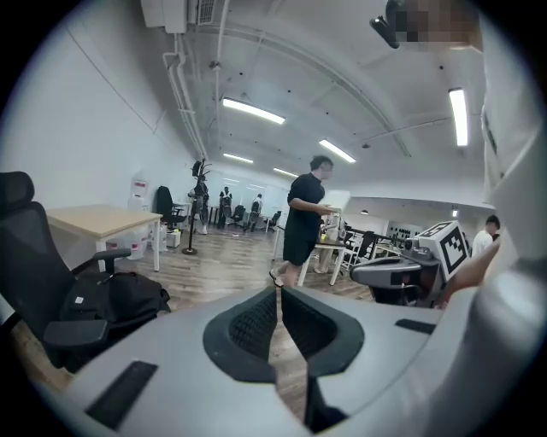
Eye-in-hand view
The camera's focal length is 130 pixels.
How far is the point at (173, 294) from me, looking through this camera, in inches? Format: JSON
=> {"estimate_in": 41.7}
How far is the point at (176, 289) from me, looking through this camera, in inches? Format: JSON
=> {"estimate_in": 44.8}
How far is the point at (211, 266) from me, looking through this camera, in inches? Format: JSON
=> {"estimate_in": 74.3}
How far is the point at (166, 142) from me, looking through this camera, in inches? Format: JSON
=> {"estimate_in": 86.8}
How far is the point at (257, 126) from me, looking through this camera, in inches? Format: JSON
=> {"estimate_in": 143.9}
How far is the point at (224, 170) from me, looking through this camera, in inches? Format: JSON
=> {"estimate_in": 203.5}
